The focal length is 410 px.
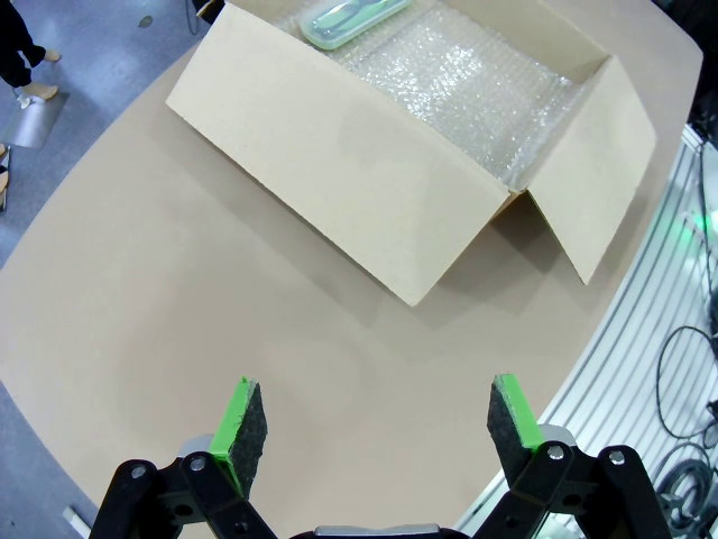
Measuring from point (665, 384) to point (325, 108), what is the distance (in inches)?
26.48

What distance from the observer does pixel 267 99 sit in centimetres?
34.8

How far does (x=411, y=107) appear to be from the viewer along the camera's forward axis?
0.420 metres

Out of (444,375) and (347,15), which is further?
(347,15)

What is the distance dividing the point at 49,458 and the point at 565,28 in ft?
6.333

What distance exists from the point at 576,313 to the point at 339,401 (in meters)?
0.268

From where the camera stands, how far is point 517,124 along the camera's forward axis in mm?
425

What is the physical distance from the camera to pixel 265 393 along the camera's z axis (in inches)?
14.53

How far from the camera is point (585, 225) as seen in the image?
33.4 cm

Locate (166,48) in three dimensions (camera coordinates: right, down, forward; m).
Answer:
(-0.863, -1.018, 1.486)

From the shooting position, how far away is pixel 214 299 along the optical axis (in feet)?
1.258

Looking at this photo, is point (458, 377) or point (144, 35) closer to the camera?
point (458, 377)

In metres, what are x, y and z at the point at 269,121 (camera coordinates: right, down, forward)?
(-0.082, -0.142, 0.351)

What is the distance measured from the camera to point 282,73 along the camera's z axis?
0.339 metres

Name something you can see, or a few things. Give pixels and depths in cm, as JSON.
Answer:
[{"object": "cardboard box", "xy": [336, 167], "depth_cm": 34.3}, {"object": "mint-green case", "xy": [356, 21], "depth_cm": 41.7}]

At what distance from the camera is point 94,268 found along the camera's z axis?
38.1cm

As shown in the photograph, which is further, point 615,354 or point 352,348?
point 615,354

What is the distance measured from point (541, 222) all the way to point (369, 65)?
0.265 m
